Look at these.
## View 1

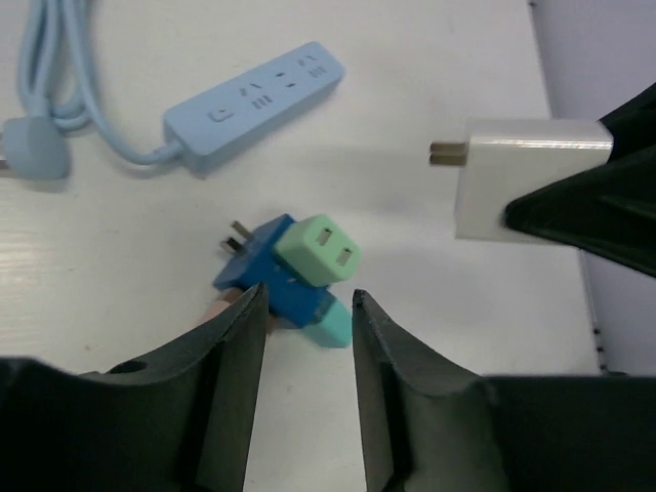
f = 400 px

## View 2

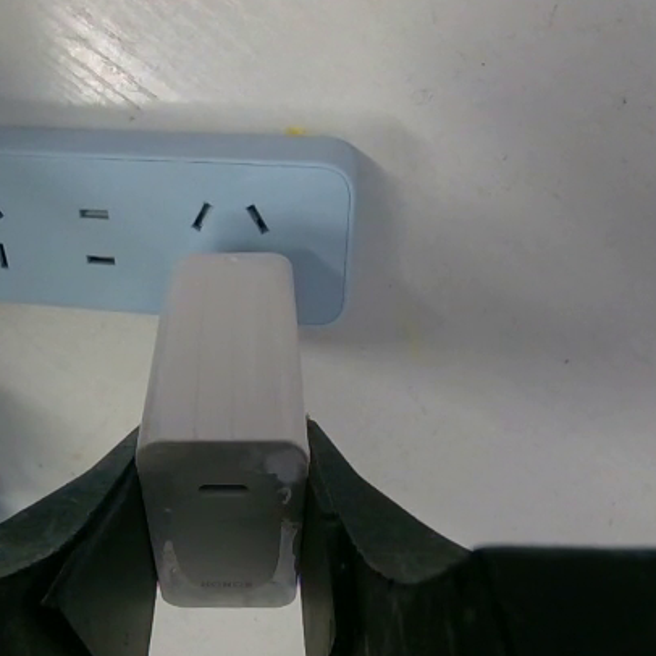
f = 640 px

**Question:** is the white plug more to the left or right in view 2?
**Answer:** Left.

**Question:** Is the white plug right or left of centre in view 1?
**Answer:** Right.

